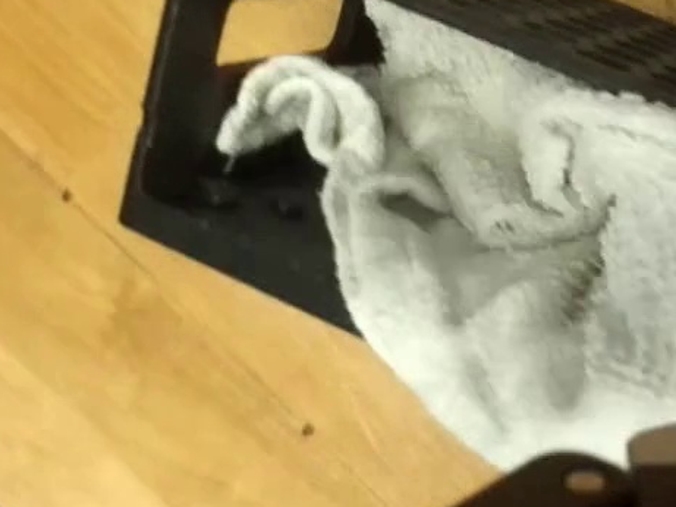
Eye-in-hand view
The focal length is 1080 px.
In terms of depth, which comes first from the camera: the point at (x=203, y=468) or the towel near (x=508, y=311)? the towel near (x=508, y=311)
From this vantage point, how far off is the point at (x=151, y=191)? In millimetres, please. 271 millimetres
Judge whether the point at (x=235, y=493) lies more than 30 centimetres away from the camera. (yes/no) yes
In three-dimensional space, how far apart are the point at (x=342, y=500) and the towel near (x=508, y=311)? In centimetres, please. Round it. 23 centimetres
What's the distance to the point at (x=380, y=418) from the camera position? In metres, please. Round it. 0.41 metres
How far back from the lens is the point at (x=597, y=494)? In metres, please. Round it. 0.11 metres
